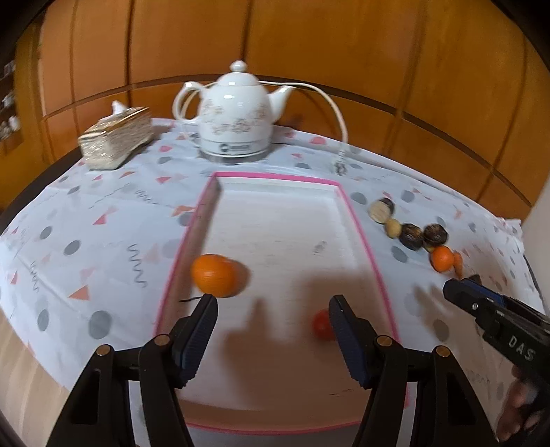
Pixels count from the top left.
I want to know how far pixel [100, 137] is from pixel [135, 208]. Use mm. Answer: about 223 millimeters
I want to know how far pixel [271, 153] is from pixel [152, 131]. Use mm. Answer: about 322 millimeters
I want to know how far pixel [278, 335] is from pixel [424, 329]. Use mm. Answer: about 167 millimeters
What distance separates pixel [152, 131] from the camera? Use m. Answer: about 0.455 meters
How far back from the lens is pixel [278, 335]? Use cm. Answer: about 16.2 centimeters
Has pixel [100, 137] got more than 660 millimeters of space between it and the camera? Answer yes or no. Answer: no
